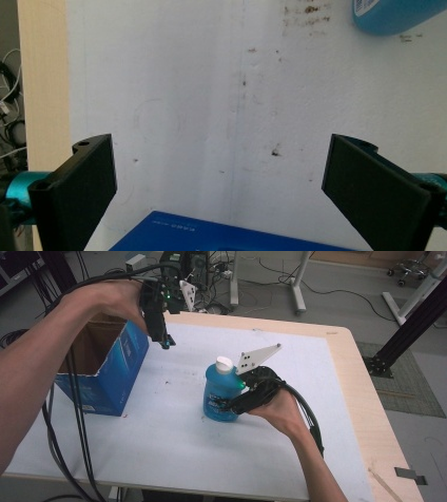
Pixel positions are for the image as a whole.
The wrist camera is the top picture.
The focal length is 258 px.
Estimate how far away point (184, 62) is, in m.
0.265
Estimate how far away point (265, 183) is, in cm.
26.0
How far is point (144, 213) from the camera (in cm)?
30.2
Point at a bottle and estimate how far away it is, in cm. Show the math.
Pixel: (396, 14)
Opposite edges: (352, 17), (431, 17)
Size in pixels = 431 − 352 = 79 px
Physical size ≈ 5.5 cm
Distance = focal length × physical size ÷ size in pixels = 258 × 5.5 ÷ 79 = 18.0 cm
